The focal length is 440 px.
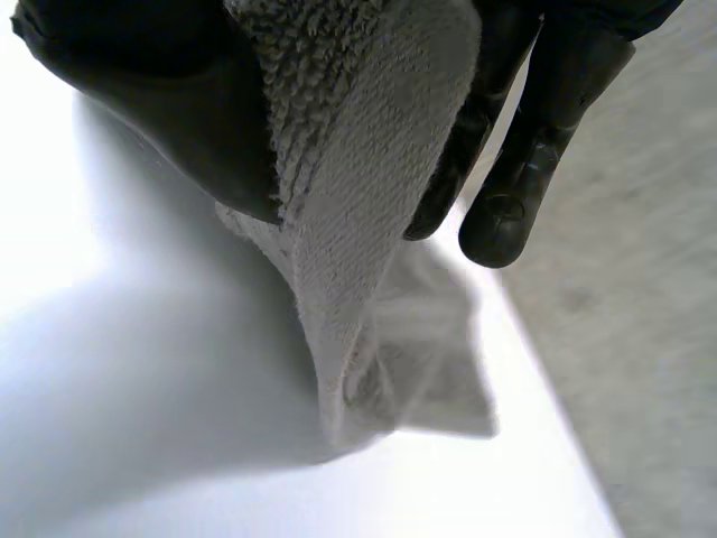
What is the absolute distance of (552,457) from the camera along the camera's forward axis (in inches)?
17.89

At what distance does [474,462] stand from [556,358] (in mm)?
181

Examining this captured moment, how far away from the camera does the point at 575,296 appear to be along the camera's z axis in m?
0.486

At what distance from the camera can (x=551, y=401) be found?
0.489 meters

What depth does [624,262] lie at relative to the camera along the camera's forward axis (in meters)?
0.458

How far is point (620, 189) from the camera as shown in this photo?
46.6 centimetres

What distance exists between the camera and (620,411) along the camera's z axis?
0.450 m

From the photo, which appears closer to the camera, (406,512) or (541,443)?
(406,512)

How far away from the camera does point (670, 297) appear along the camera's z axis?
0.431 metres

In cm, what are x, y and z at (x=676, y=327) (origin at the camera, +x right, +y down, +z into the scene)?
(31.3, 6.1, 42.6)

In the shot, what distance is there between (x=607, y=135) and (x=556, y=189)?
76mm

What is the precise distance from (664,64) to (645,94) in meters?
0.032

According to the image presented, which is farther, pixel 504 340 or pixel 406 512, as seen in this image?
pixel 504 340

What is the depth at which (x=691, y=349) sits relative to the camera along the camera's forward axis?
41.7cm

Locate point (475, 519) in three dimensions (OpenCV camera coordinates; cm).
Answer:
(9.6, 20.1, 34.6)

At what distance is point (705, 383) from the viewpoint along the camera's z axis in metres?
0.408

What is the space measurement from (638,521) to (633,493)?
2.6 cm

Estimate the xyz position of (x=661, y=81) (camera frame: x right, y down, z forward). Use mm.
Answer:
(316, -189, 449)

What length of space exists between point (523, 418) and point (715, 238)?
0.251 metres

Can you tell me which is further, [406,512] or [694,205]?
[694,205]

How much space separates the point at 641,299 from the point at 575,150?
178 mm
